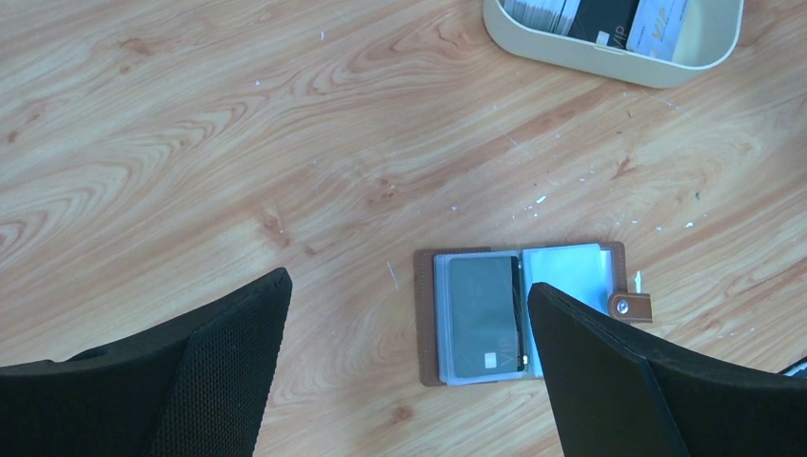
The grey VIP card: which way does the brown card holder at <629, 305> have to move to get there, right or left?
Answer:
Left
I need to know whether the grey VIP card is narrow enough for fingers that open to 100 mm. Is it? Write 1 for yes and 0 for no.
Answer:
1
